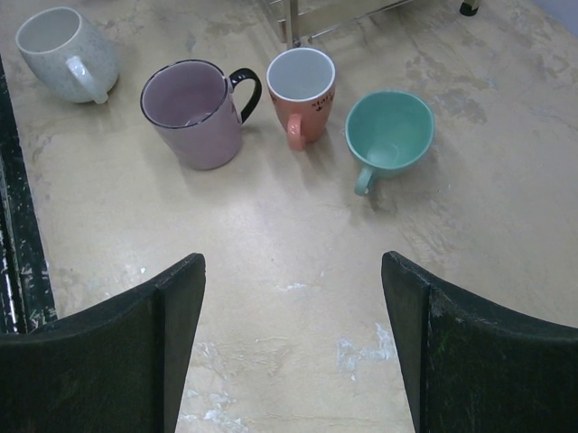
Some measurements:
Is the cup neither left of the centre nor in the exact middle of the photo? No.
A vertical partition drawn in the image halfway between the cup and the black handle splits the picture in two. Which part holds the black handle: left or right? Right.
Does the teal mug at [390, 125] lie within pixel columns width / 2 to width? Yes.
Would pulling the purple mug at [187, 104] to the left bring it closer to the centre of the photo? No.
